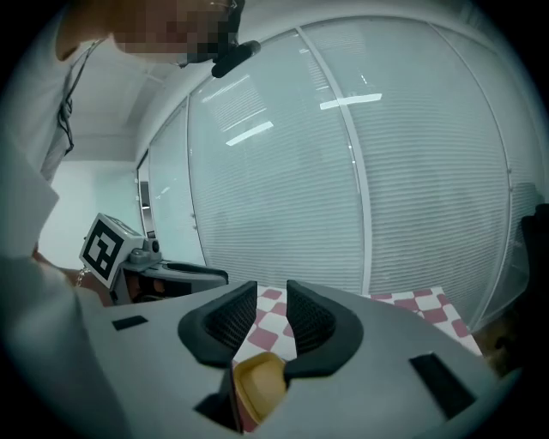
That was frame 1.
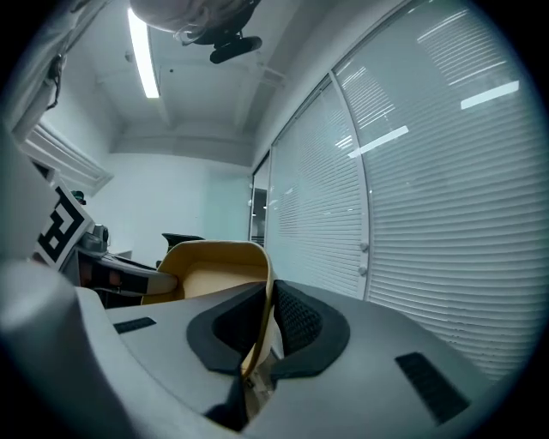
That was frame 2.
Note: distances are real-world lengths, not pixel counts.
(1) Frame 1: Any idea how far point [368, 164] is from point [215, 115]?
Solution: 0.980 m
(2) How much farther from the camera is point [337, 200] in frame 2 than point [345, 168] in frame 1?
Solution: 0.120 m
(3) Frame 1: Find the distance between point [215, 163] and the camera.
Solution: 0.763 m
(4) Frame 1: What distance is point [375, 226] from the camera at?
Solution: 0.453 m
